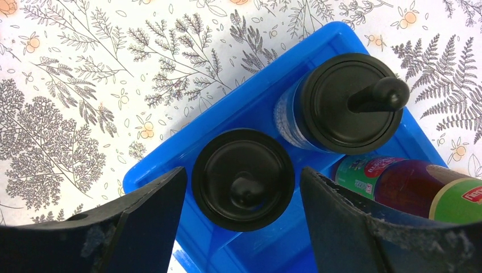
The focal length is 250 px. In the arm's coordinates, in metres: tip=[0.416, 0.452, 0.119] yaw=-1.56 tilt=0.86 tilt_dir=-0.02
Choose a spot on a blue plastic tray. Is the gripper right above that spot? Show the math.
Blue plastic tray: at (271, 249)
Going straight down, the gripper lands at: (242, 169)
Offset right in the image ≈ 0.033 m
Offset up in the image ≈ -0.101 m
Image right, in the arm's axes = (cos(yaw), sin(yaw)) = (cos(-1.56), sin(-1.56)) = (0.011, -1.000)
Image up, in the arm's axes = (-sin(yaw), cos(yaw)) = (1.000, 0.011)
Move = offset right · image right + offset up · image up = 0.033 · (0.011, -1.000) + (-0.101) · (1.000, 0.011) = (-0.101, -0.034) m
New position = tip + move = (0.416, 0.452) + (-0.101, -0.034) = (0.315, 0.418) m
Length of the move = √((-0.101)² + (-0.034)²) = 0.107 m
Lined up (within 0.02 m)? 0.107 ≥ 0.02, so no
